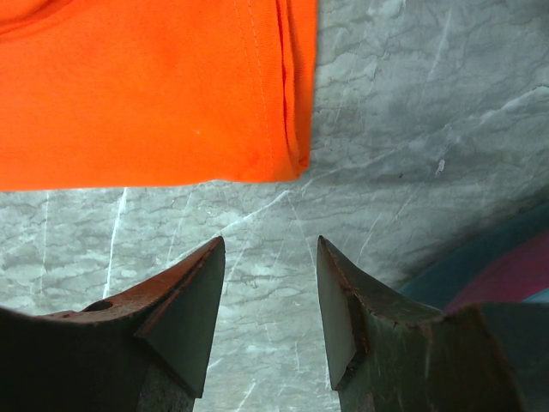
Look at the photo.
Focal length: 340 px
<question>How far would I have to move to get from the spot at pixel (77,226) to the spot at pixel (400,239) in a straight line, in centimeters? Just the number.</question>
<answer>19.4</answer>
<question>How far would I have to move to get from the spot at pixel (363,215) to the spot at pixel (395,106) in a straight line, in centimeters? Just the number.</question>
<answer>6.3</answer>
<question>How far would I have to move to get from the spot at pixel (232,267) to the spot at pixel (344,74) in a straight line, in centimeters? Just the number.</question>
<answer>13.1</answer>
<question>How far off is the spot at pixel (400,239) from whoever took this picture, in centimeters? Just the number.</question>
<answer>20.5</answer>
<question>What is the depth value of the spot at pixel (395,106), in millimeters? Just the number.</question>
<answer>164</answer>
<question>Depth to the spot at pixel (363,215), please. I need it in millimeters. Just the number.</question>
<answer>196</answer>
